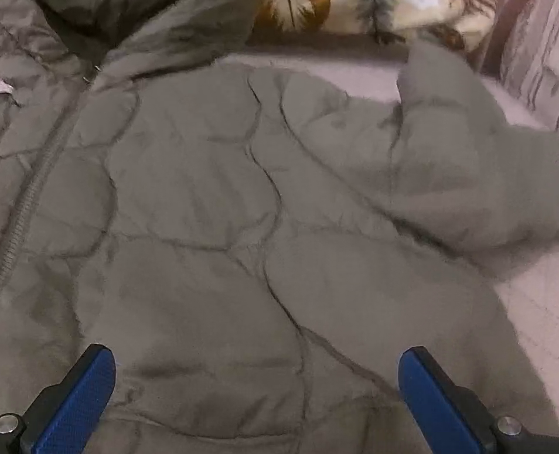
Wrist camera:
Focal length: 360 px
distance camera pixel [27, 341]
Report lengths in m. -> 0.124 metres.
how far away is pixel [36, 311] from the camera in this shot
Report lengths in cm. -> 13.7 centimetres.
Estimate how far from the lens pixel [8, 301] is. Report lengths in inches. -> 5.4 inches.
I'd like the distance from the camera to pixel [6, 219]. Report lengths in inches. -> 6.9 inches.
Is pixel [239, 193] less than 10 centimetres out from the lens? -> Nope.
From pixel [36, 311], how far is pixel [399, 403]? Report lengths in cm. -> 16.3 centimetres.
